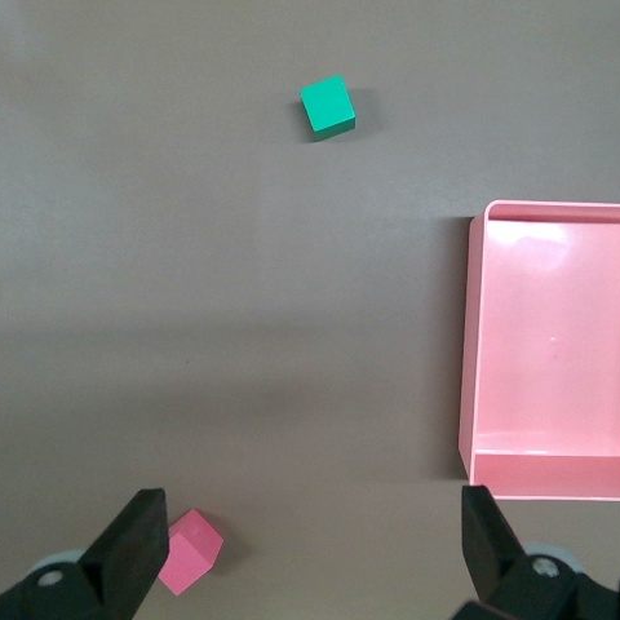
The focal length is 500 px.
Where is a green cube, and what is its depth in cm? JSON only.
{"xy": [326, 100], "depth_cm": 54.1}
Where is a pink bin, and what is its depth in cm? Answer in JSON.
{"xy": [587, 304], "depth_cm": 61.2}
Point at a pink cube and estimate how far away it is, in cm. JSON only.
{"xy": [194, 539], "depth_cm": 59.9}
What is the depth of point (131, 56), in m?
0.583
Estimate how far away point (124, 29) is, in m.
0.579
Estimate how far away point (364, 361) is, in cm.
62.5
